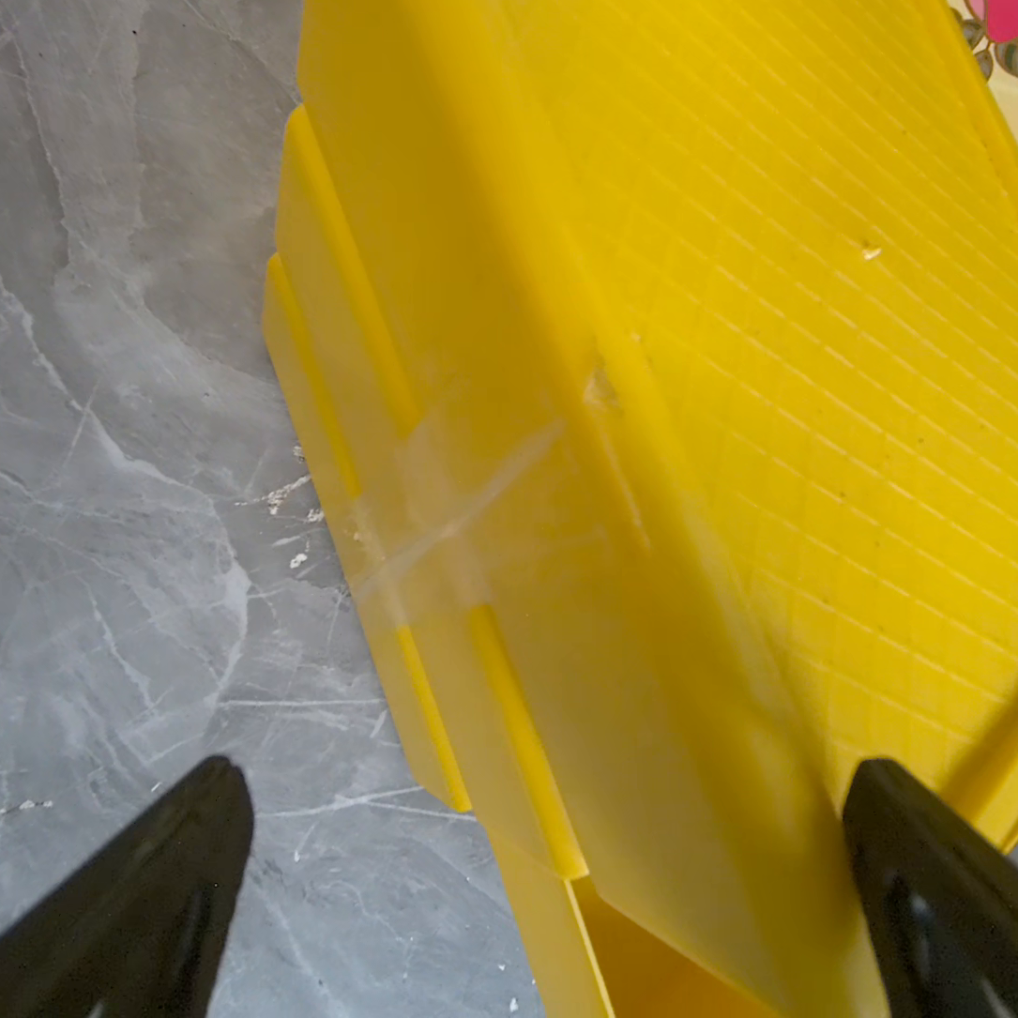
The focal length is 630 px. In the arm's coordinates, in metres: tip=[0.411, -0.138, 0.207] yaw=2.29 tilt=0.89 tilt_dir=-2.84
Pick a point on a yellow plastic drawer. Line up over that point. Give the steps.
Yellow plastic drawer: at (760, 511)
Where the gripper would land: (325, 713)
Gap right in the picture ≈ 0.036 m
Gap up in the picture ≈ 0.041 m
Picture right, in the arm's axes = (cos(yaw), sin(yaw)) = (cos(2.29), sin(2.29)) = (-0.659, 0.752)
Picture up, in the arm's axes = (-sin(yaw), cos(yaw)) = (-0.752, -0.659)
Move = gap right × picture right + gap up × picture up = 0.036 × (-0.659, 0.752) + 0.041 × (-0.752, -0.659) = (-0.055, 0.000) m
New position = tip + move = (0.411, -0.138) + (-0.055, 0.000) = (0.356, -0.138) m
Length of the move = √((-0.055)² + 0.000²) = 0.055 m
Lined up before the move (within 0.02 m)? 0.055 ≥ 0.02, so no
